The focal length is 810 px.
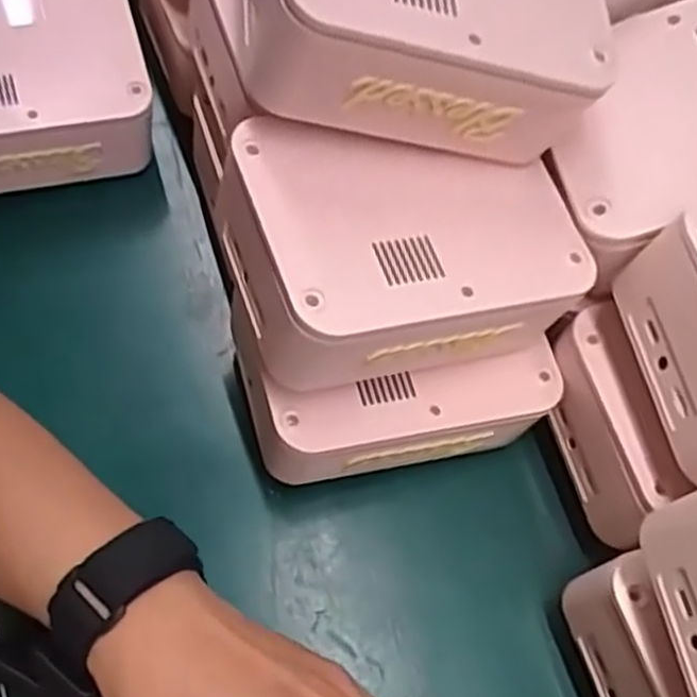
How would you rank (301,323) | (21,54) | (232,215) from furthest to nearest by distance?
(21,54)
(232,215)
(301,323)

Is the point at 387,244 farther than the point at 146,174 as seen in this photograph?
No

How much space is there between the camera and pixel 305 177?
1.037 feet

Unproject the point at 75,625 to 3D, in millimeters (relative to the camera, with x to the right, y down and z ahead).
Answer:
(-101, 102, 280)

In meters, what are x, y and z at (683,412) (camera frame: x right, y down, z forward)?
(0.118, 0.025, 0.310)

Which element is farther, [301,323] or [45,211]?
[45,211]

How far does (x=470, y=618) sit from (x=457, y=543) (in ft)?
0.112

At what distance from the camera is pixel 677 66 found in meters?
0.360

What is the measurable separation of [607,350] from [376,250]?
0.113 m

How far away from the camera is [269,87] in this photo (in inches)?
11.98

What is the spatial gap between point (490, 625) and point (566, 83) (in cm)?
21.9

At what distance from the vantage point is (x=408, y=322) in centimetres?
29.6

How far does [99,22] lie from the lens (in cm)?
43.8

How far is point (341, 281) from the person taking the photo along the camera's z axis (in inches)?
11.53

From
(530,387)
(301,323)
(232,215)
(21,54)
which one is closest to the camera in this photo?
(301,323)

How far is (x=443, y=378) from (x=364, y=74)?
12.5 cm

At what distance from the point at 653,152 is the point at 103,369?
0.269 m

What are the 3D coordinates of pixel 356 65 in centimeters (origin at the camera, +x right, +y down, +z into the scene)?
(0.1, -9.1, 28.7)

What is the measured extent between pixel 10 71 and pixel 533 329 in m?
0.278

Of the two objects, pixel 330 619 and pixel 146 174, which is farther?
pixel 146 174

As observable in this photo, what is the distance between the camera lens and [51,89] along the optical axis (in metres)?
0.406

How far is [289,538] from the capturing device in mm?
368

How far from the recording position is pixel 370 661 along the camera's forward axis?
0.347 metres
